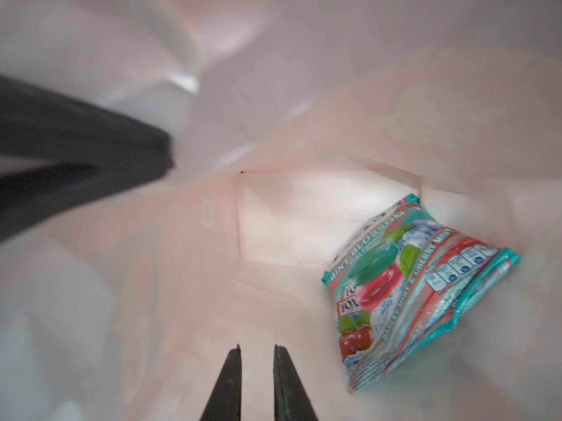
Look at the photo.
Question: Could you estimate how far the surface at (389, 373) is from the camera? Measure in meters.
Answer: 0.200 meters

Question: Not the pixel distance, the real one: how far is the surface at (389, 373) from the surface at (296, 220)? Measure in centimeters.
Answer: 18.1 centimeters

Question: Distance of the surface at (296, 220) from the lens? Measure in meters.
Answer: 0.321 meters

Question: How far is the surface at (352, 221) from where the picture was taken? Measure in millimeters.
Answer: 312 millimeters

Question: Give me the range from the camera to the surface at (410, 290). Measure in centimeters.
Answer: 19.7 centimeters

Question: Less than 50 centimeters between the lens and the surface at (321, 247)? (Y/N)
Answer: Y

